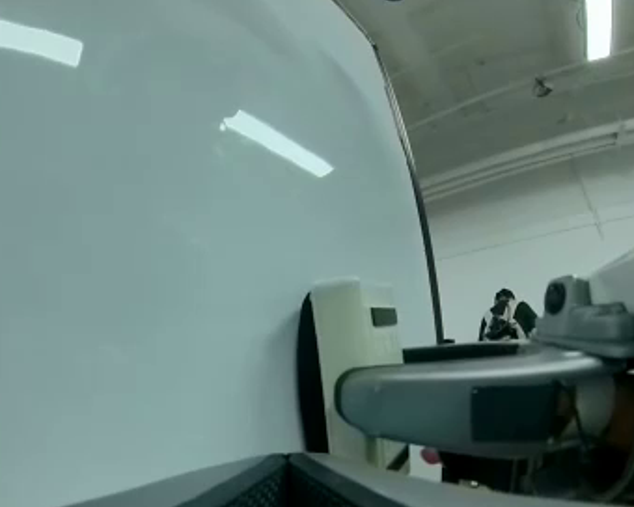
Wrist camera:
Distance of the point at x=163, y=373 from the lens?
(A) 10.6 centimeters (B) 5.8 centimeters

(A) 10.6 centimeters

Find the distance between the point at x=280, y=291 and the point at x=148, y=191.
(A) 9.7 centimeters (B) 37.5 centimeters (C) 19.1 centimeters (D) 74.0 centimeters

(A) 9.7 centimeters

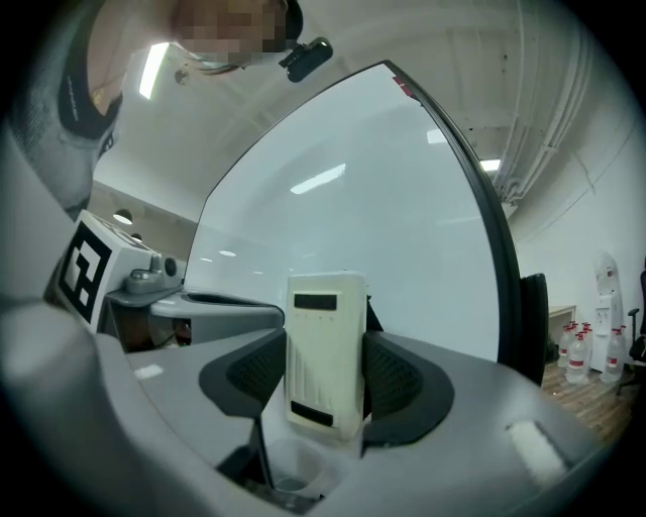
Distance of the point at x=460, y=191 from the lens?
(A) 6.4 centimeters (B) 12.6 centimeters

(B) 12.6 centimeters

